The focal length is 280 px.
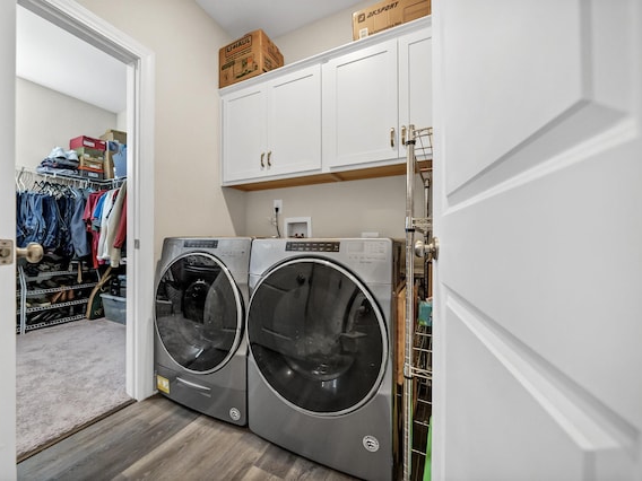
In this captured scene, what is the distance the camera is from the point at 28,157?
2974 millimetres

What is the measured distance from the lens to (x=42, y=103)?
3.09 m

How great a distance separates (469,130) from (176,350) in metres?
1.68

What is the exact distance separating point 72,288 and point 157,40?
279cm

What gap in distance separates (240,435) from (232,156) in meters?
1.73

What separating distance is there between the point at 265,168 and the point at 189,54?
91 centimetres

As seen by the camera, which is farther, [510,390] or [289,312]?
[289,312]

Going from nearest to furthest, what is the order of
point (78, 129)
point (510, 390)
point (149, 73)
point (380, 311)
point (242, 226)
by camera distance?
point (510, 390) < point (380, 311) < point (149, 73) < point (242, 226) < point (78, 129)

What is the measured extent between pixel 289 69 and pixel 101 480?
89.5 inches

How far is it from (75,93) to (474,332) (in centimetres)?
464

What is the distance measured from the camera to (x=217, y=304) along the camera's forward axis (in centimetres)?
140

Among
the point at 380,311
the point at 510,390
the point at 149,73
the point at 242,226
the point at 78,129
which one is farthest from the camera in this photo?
the point at 78,129

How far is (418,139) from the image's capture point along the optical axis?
1532mm

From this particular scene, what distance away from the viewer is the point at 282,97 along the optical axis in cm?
184

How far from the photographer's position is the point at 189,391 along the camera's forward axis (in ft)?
4.80

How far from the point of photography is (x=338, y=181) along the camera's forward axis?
1.98m

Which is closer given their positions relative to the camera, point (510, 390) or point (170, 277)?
point (510, 390)

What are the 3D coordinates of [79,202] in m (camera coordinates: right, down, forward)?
(-2.57, -0.40, 2.87)

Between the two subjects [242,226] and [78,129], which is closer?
[242,226]

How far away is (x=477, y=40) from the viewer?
1.38ft

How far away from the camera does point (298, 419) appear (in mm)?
1184

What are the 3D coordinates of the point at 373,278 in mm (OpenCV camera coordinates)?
(198, 146, 1077)

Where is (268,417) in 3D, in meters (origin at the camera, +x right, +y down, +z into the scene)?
(-0.24, 0.80, 1.26)
